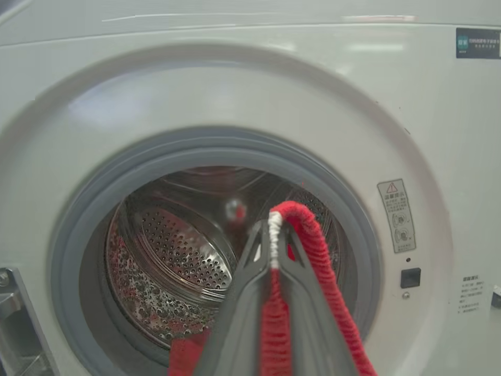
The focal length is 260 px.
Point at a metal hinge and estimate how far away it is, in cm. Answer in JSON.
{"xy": [2, 307], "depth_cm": 21.5}
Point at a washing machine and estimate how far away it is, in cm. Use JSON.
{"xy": [404, 105], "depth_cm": 21.0}
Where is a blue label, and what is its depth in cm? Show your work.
Pixel: (487, 43)
Edges: (486, 59), (487, 29)
Span in pixels = √((487 − 486)² + (59 − 29)²) = 30 px
Physical span ≈ 2.4 cm
Distance from the camera = focal length × physical span / span in pixels = 260 × 2.4 / 30 = 20.8 cm
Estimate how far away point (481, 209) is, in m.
0.240
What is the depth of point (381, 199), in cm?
24.1
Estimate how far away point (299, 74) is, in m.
0.196
